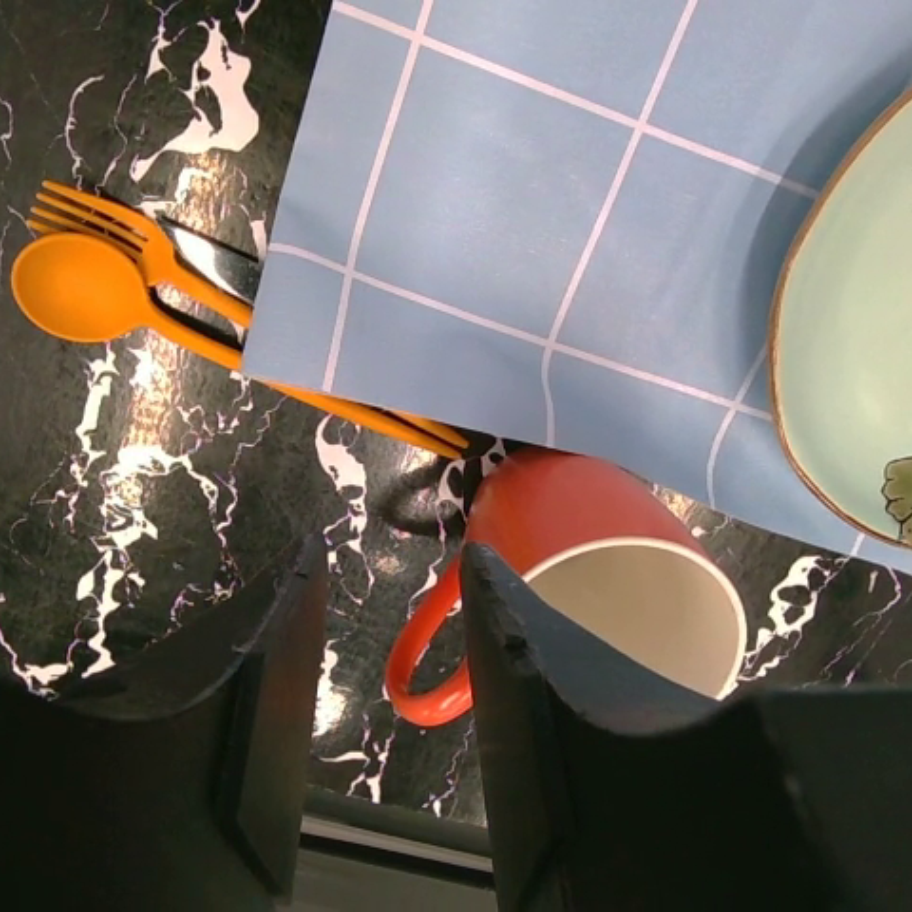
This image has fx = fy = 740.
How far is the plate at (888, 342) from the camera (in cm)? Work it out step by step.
Actual size ≈ 16.6 cm
Opposite edges: (889, 111), (889, 540)
Size in the image = 540 - 111 = 429 px
Depth = focal length × actual size / size in the image = 740 × 16.6 / 429 = 28.6 cm
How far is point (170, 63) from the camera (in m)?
0.25
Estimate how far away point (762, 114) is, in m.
0.26
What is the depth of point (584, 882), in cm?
6.7
